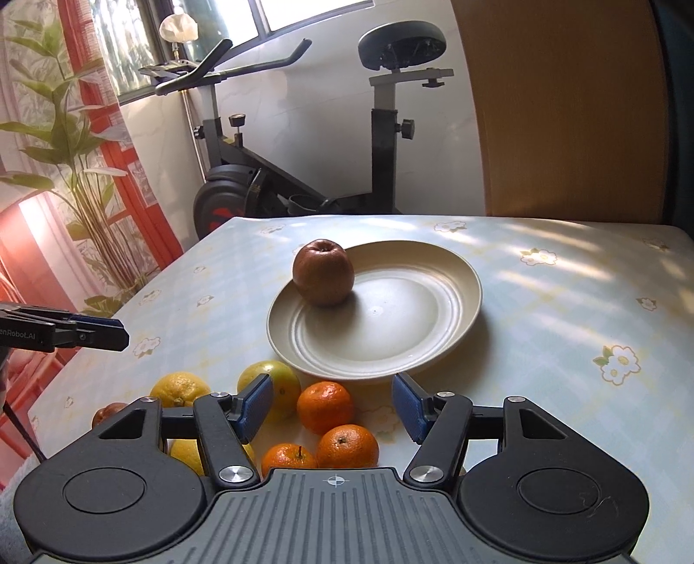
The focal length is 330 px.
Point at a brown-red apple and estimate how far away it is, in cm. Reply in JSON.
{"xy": [323, 271], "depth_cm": 30.0}
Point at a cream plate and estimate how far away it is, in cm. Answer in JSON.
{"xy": [403, 316], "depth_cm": 28.8}
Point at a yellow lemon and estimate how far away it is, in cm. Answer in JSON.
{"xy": [180, 388], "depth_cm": 21.1}
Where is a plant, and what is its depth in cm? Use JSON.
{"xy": [78, 143], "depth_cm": 56.8}
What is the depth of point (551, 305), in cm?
24.7
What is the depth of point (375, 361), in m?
0.25
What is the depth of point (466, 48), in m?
0.30
